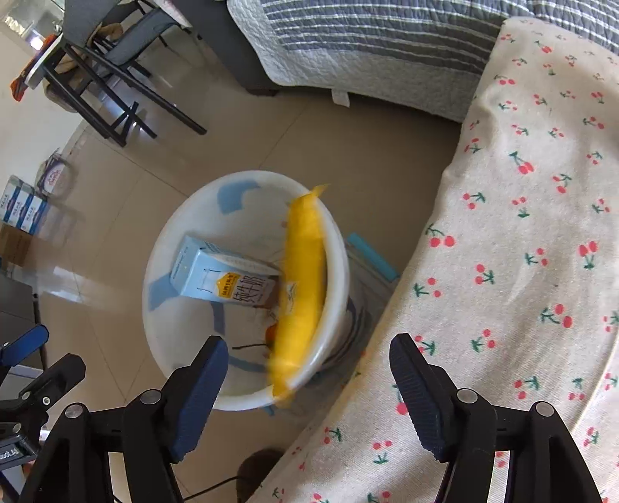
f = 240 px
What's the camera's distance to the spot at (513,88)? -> approximately 6 inches
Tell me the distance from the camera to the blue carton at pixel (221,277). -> approximately 11 inches
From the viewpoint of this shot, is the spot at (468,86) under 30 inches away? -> yes
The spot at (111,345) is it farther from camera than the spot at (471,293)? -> yes
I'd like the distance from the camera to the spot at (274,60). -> approximately 20 inches
